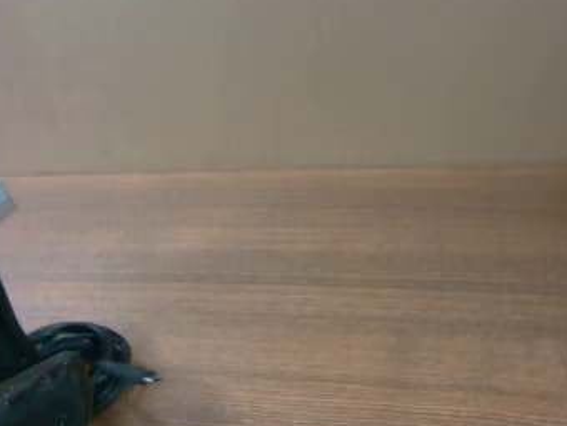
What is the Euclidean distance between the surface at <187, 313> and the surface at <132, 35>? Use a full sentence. A straight line from the surface at <187, 313> to the surface at <132, 35> would be 0.352 m long.
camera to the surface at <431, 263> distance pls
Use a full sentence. The estimated depth of the surface at <431, 263> from the camera is 0.442 m.
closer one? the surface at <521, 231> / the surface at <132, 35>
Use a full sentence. Of the two, the surface at <521, 231> and the surface at <132, 35>, the one nearest the camera is the surface at <521, 231>.
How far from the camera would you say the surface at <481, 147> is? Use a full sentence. Along the camera's viewing axis, the surface at <481, 147> is 0.587 m out.
